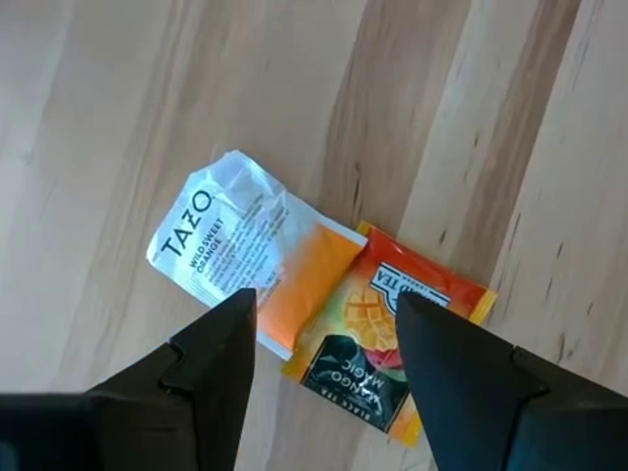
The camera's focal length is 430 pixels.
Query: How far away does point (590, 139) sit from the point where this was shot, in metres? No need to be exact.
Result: Its depth is about 0.18 metres.
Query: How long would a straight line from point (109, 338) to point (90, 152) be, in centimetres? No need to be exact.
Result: I'd say 9 centimetres.
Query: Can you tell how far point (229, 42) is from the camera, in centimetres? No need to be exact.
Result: Around 19 centimetres.
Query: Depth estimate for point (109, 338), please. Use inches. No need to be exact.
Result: 8 inches, roughly.
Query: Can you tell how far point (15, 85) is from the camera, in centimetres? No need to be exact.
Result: Somewhere near 20 centimetres.
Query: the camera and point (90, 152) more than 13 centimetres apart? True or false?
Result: true
